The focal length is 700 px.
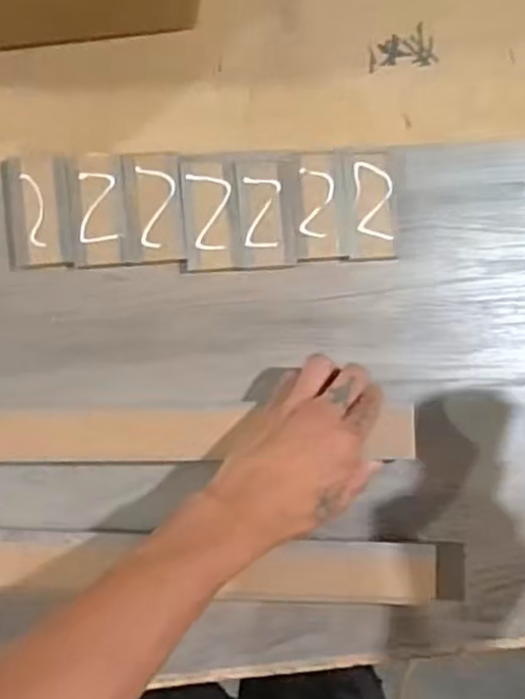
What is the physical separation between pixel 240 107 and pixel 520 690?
4.497 ft

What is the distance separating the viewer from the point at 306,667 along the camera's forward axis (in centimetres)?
49.7

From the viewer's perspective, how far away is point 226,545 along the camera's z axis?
0.397 meters

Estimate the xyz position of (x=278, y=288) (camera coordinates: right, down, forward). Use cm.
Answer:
(1.1, -4.4, 51.1)

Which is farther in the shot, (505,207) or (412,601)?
(505,207)

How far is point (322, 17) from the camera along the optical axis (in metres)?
0.547

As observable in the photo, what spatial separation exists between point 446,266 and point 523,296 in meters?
0.065

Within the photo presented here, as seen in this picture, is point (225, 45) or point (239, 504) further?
point (225, 45)

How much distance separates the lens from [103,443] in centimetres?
51.6

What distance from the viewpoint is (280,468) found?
16.62 inches

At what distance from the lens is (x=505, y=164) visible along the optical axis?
0.548 m

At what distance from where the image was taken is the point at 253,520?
40.9 cm

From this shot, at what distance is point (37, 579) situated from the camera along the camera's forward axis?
448 mm

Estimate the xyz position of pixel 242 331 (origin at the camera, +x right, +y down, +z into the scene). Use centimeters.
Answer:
(-1.5, -1.3, 51.0)

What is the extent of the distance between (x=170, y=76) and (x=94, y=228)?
0.454 ft

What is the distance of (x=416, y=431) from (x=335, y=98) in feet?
0.855

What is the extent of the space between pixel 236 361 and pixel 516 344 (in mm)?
213

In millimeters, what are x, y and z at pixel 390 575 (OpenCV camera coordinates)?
(88, 157, 495)

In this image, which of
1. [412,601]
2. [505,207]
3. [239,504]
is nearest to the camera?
[239,504]

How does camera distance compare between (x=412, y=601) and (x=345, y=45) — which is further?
(x=345, y=45)

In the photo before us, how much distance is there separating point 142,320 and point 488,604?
1.053 feet

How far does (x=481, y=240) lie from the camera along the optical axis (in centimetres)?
53.9

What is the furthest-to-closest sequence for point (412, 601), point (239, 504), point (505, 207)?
point (505, 207) → point (412, 601) → point (239, 504)
